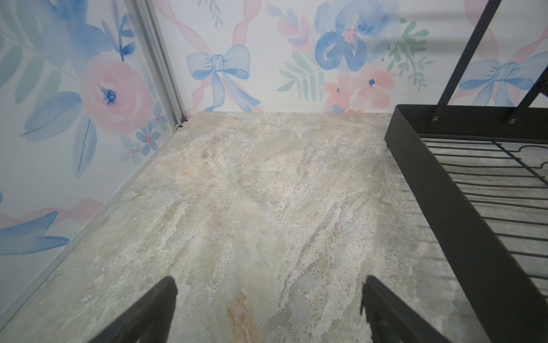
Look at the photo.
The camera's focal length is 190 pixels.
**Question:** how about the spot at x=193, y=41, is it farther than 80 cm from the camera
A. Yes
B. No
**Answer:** B

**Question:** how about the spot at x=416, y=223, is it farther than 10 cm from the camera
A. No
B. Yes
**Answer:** B

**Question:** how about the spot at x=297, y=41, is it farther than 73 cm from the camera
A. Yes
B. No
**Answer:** B

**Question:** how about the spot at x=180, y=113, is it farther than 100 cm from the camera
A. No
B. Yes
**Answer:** A

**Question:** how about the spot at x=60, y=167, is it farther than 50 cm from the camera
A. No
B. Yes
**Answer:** A

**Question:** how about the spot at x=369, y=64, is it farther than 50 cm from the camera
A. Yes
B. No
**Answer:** B

